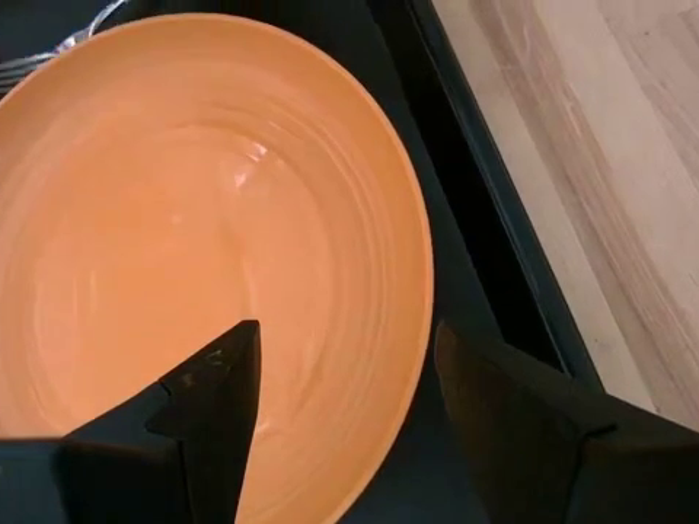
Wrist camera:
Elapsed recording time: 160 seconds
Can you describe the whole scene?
A shiny orange plate sits on a black, tray-like surface, with part of a metal utensil at the upper left. Two dark gripper fingers reach in from the bottom, one over the plate and one beside its rim. A light wooden surface fills the upper right.
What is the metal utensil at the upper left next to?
An orange plate
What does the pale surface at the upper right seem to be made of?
Wood
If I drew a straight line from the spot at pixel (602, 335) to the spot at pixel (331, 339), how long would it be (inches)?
A string stretched from the spot at pixel (602, 335) to the spot at pixel (331, 339) would measure 4.0 in.
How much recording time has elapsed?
The elapsed recording time is 160 seconds.
